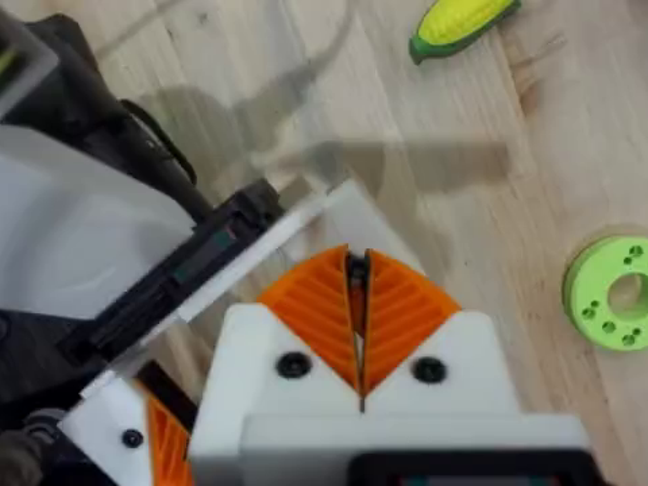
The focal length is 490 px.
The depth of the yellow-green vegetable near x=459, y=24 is 32 centimeters.
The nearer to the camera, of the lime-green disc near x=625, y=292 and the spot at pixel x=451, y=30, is the spot at pixel x=451, y=30.
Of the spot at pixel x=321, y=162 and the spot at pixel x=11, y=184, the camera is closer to the spot at pixel x=11, y=184.
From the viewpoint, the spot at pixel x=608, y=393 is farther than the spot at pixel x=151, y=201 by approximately 21 centimeters.
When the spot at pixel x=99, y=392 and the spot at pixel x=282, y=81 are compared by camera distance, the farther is the spot at pixel x=282, y=81.
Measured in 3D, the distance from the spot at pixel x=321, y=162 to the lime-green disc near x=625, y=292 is 26 centimeters.
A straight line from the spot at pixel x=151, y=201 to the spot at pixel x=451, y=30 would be 24 centimeters long.
